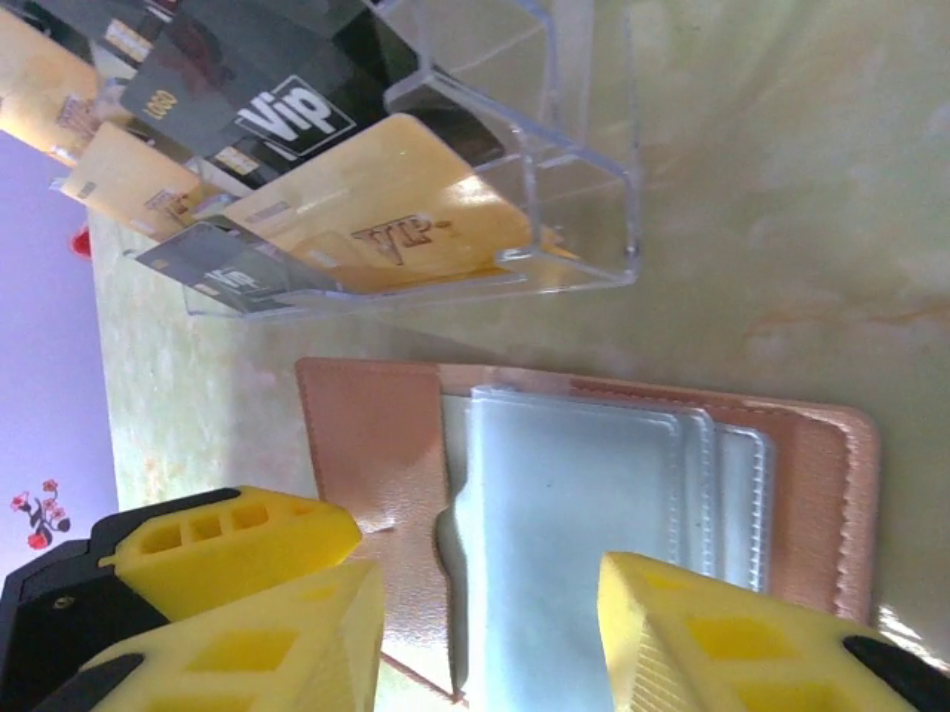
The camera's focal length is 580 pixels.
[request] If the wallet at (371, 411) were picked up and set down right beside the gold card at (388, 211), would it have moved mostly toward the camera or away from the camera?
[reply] toward the camera
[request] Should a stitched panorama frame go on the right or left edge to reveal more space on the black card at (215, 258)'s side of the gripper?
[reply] left
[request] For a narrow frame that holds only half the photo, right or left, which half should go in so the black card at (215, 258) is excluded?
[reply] right
